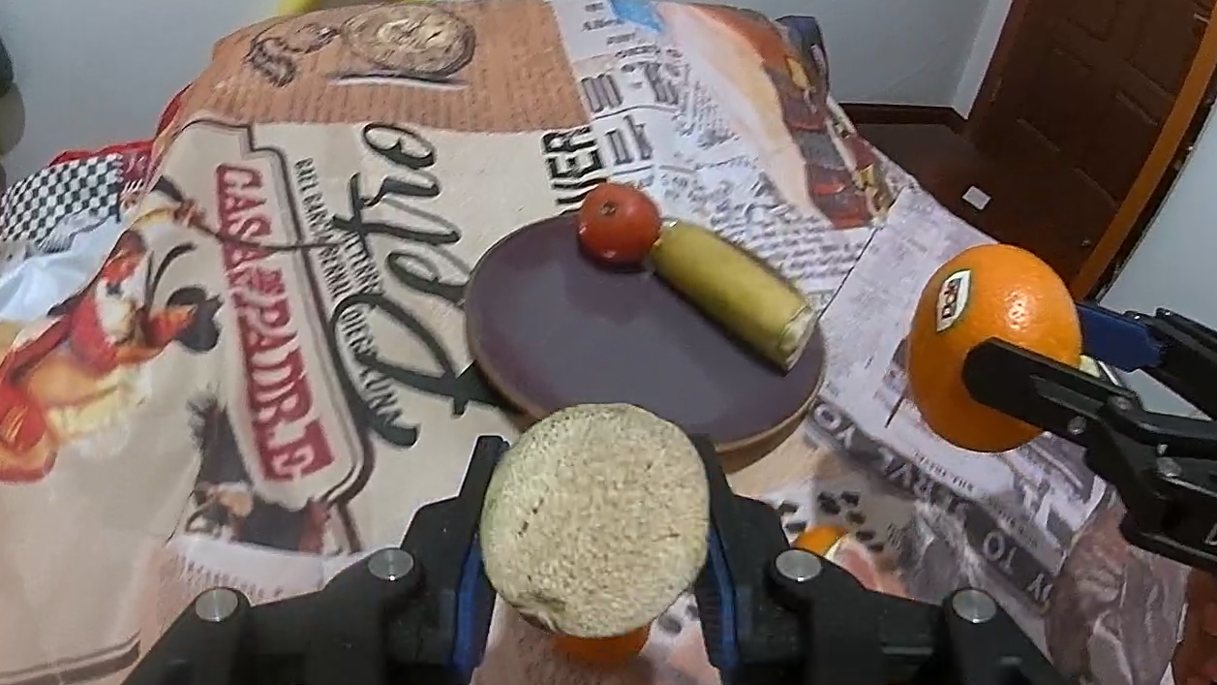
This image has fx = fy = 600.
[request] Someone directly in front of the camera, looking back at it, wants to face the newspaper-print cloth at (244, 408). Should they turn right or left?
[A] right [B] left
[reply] A
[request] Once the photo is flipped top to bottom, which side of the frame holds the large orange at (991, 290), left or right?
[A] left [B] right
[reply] B
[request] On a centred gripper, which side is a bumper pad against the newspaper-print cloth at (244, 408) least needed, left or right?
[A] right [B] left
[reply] A
